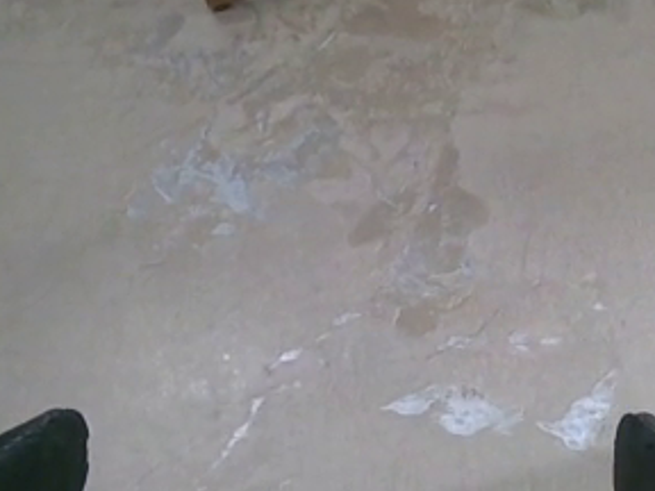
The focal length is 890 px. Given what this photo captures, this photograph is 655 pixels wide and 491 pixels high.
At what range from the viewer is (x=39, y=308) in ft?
1.008

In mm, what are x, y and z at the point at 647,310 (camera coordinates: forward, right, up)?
(287, 107, -22)

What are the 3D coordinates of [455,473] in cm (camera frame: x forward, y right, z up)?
(26.9, 4.0, -7.1)

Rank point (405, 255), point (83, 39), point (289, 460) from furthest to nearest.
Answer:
1. point (83, 39)
2. point (405, 255)
3. point (289, 460)

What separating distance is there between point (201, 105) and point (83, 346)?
0.100m

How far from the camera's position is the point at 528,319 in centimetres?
28.9

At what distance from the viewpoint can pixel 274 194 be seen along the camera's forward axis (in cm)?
31.9

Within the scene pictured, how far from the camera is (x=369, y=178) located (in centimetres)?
31.8

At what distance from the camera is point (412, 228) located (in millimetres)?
308

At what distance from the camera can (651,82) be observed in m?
0.326

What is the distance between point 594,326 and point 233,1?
185mm

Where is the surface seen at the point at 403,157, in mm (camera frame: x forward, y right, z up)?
(321, 28, 31)

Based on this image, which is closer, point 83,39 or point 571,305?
point 571,305

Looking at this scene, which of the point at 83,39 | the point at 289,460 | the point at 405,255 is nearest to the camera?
the point at 289,460

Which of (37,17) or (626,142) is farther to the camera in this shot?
(37,17)

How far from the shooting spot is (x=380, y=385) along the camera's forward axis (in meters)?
0.284

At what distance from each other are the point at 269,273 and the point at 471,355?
0.074m

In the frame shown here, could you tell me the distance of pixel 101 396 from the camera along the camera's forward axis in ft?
0.955

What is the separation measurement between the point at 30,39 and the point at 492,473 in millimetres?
243

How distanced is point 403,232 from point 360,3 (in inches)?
4.07

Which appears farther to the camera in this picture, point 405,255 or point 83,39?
point 83,39

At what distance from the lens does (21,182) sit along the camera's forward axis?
13.01 inches

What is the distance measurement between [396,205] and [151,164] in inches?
3.58
